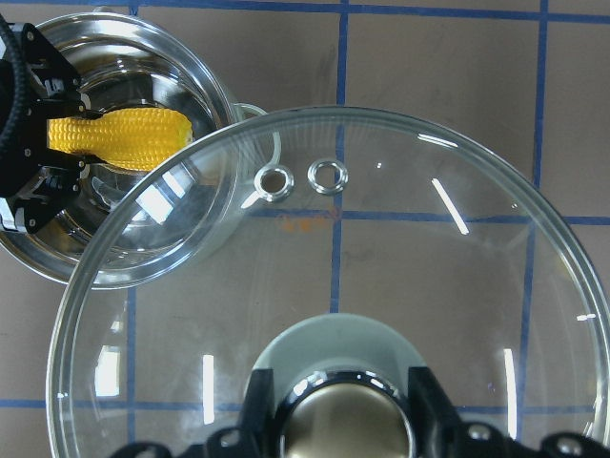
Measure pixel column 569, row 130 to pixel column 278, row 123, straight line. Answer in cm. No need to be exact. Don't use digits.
Forty-six centimetres

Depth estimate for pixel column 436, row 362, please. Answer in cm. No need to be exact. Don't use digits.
Fifty centimetres

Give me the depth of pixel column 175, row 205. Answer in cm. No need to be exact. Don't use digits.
Twenty-one centimetres

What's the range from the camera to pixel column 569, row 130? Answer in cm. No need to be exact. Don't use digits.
Fifty-two centimetres

